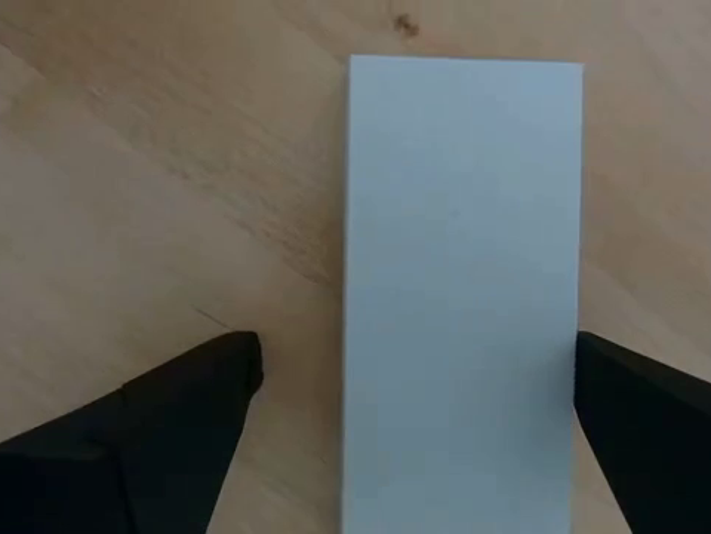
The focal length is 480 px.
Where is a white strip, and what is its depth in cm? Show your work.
Location: (464, 134)
Edges: (345, 294), (576, 299)
Span in pixels = sqrt((576 - 345)**2 + (299 - 294)**2) = 231 px
Real span ~ 4.9 cm
Depth = focal length * real span / span in pixels = 480 * 4.9 / 231 = 10.2 cm
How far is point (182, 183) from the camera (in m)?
0.11
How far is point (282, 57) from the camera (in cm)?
10.6
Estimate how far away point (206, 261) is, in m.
0.11
